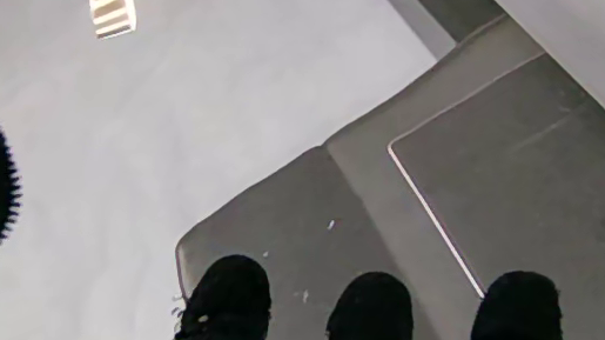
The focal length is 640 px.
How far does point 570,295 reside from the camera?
432 mm

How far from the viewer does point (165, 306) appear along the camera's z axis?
58.8 centimetres

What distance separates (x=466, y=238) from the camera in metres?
0.48

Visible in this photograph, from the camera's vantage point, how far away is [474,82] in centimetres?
52.8

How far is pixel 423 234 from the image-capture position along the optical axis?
49.4 centimetres

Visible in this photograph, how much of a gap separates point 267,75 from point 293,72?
0.093 ft

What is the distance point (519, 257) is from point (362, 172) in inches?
5.70

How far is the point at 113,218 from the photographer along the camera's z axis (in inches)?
25.68

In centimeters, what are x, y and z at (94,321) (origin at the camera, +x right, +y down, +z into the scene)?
(-20.0, 14.5, 60.9)

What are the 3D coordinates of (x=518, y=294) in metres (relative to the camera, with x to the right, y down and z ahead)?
(0.045, 0.026, 0.136)

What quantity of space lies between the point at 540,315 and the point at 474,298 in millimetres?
339

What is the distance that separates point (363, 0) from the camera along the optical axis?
0.65 metres

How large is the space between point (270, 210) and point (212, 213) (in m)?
0.07

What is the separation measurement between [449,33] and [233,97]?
22.4 centimetres

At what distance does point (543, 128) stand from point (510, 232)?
0.08 meters

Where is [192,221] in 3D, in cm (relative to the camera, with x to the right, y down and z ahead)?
(-10.7, 5.0, 61.6)

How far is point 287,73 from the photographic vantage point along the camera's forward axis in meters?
0.65

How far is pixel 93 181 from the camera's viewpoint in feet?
2.24
